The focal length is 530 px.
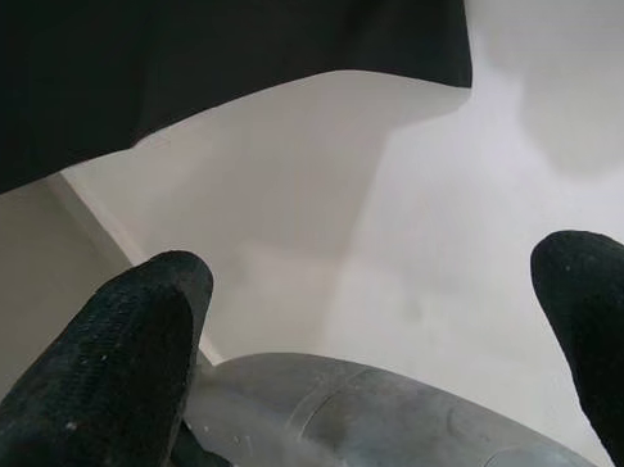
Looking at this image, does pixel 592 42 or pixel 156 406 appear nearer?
pixel 156 406

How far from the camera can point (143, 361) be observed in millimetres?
72

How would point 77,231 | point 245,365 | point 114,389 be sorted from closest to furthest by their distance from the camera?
point 114,389
point 245,365
point 77,231

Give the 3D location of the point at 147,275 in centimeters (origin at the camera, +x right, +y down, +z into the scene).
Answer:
(-2.7, 0.7, 8.6)

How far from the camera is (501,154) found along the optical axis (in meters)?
0.356

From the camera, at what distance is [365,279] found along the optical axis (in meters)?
0.499

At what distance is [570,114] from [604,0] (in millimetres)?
70

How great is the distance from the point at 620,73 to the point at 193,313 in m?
0.303

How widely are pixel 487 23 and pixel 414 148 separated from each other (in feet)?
0.353

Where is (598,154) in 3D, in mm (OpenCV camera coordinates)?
(184, -51, 322)

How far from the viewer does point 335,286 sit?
528 mm

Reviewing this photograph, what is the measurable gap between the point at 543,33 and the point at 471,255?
0.183 meters

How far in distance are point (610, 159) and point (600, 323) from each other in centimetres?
29.0

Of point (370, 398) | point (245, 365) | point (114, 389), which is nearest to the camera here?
point (114, 389)

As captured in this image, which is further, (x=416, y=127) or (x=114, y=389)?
(x=416, y=127)

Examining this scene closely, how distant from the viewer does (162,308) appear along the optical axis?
0.077 meters

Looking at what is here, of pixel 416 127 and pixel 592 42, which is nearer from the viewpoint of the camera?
pixel 592 42

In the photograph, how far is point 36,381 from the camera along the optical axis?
6.6cm

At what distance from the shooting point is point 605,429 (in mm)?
78

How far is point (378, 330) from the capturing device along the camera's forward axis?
529 mm

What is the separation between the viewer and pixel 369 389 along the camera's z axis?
0.945ft

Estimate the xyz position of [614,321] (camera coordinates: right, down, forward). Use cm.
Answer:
(4.4, 1.3, 7.4)

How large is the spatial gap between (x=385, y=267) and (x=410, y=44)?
0.688 ft
